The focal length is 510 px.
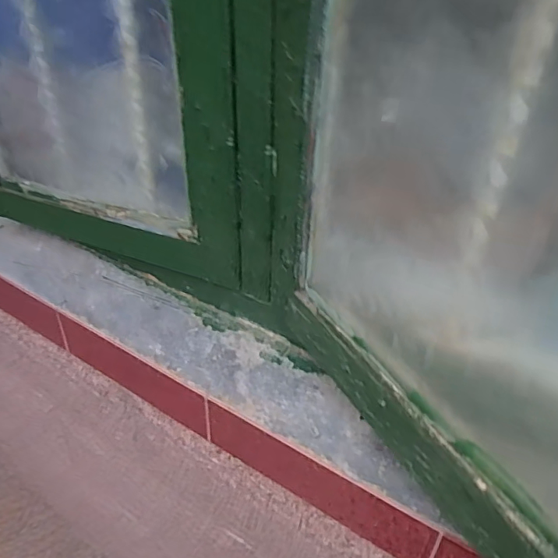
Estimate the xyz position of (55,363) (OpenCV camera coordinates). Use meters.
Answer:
(-0.325, 0.122, 0.702)

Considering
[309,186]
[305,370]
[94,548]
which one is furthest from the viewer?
[94,548]

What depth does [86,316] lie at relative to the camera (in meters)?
0.600

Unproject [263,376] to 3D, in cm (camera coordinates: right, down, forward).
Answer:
(-2.0, 10.1, 52.4)

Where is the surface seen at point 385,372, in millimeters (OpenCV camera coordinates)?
(76, 69, 385)

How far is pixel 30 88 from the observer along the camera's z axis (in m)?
0.575

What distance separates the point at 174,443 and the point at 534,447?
0.383m

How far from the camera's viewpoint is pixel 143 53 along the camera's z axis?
515 mm

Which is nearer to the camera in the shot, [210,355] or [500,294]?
[500,294]

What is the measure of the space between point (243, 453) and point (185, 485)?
0.202m

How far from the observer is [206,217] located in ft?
1.692

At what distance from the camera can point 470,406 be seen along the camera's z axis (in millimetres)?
496

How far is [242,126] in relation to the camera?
438mm

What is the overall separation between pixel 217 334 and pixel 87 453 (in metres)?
0.465

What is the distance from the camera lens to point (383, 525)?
0.444 m

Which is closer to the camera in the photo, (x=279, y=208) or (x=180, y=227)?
(x=279, y=208)

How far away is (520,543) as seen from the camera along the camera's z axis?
30.2 cm

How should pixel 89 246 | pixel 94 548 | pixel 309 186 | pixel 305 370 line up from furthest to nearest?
pixel 94 548, pixel 89 246, pixel 305 370, pixel 309 186

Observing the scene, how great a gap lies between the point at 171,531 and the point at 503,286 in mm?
652

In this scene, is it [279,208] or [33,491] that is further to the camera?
[33,491]

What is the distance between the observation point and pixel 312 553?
559 millimetres

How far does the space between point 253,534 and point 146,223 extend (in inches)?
15.87

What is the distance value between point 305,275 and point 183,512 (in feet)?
1.543
